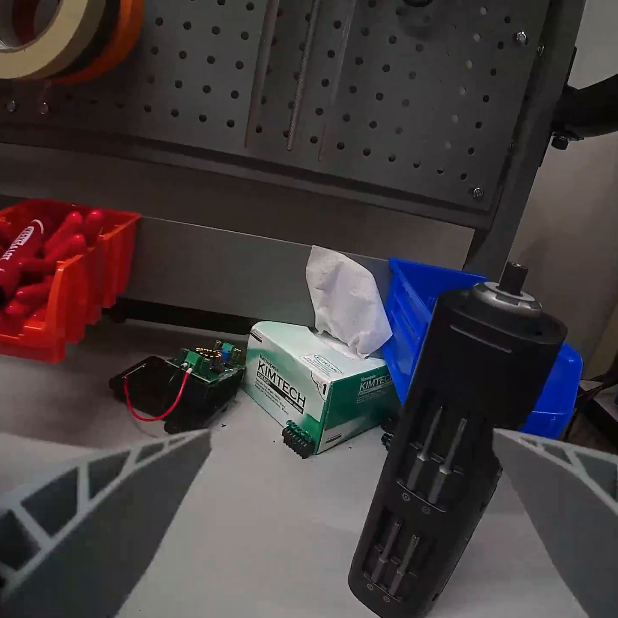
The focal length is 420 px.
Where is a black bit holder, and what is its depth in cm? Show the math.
Pixel: (453, 460)
Edge pixels: (396, 430), (498, 479)
Span in pixels = sqrt((498 - 396)^2 + (479 - 430)^2) = 113 px
Actual span ≈ 5.4 cm
Depth = focal length * actual span / span in pixels = 420 * 5.4 / 113 = 20.1 cm
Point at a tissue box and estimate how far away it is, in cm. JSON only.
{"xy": [321, 383], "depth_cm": 34.0}
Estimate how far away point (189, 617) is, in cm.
21.1
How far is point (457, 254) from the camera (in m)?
0.45
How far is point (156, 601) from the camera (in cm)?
21.4
